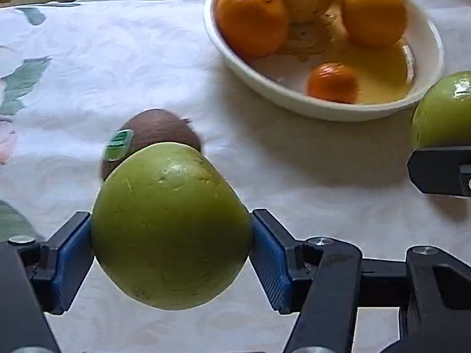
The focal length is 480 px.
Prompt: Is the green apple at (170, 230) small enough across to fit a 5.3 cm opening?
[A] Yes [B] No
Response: [A] Yes

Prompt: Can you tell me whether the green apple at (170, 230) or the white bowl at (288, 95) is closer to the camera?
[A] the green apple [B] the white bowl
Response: [A] the green apple

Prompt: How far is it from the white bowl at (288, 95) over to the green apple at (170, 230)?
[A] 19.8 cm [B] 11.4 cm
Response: [A] 19.8 cm

